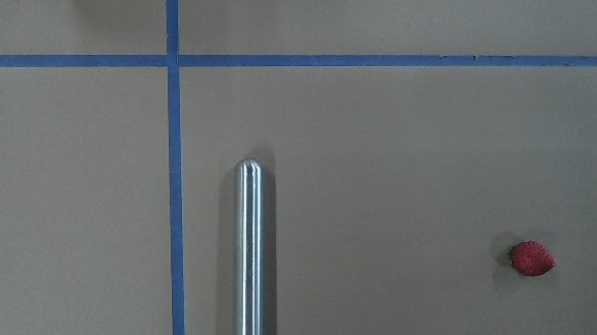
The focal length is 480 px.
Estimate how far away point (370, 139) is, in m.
0.417
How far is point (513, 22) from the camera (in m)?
0.433
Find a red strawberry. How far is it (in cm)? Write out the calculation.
Pixel: (533, 260)
Edge pixels: (519, 271), (544, 246)
Size in pixels = sqrt((544 - 519)^2 + (271 - 246)^2) = 35 px
Real size ≈ 3.0 cm
Distance = focal length * real size / size in pixels = 480 * 3.0 / 35 = 41.1 cm
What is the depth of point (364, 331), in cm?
41.2
